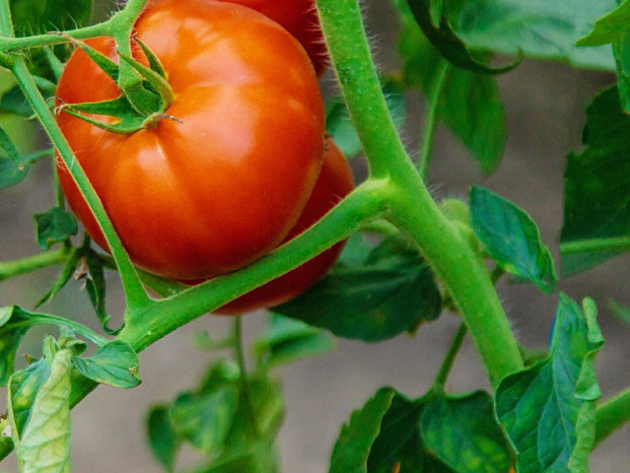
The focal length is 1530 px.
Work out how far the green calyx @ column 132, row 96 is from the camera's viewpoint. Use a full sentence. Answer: The camera sees the green calyx @ column 132, row 96 at a depth of 39.0 cm.
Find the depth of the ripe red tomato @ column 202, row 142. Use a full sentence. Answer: The z-distance from the camera to the ripe red tomato @ column 202, row 142 is 39.2 cm.
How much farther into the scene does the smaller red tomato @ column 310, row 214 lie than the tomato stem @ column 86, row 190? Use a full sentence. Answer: Behind the tomato stem @ column 86, row 190, at a greater camera distance, sits the smaller red tomato @ column 310, row 214, by 6.2 cm.
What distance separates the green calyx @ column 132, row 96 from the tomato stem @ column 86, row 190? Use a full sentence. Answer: A straight line from the green calyx @ column 132, row 96 to the tomato stem @ column 86, row 190 would be 2.6 cm long.
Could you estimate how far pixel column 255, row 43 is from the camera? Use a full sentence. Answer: The camera depth at pixel column 255, row 43 is 40.7 cm.
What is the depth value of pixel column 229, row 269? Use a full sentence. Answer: Pixel column 229, row 269 appears at a camera distance of 40.3 cm.
